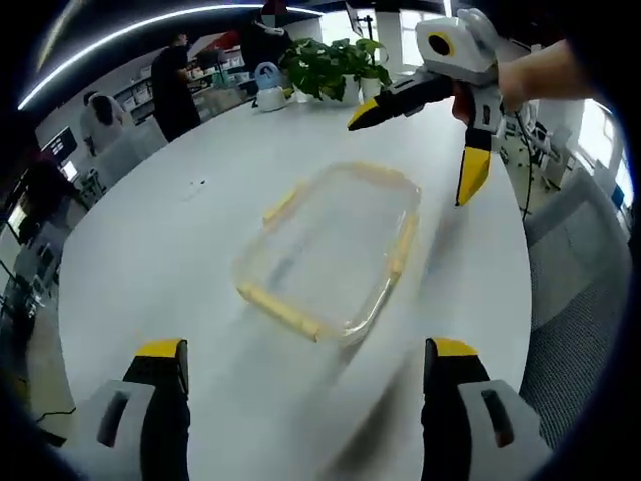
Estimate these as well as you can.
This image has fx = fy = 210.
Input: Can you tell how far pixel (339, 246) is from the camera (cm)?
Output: 24.5 centimeters
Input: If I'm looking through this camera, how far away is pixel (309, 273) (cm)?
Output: 22.5 centimeters
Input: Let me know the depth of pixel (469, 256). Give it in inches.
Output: 8.4 inches
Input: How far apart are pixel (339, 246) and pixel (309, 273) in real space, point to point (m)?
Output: 0.048 meters
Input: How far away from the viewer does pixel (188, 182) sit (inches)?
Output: 15.8 inches
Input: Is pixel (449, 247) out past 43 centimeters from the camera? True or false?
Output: false
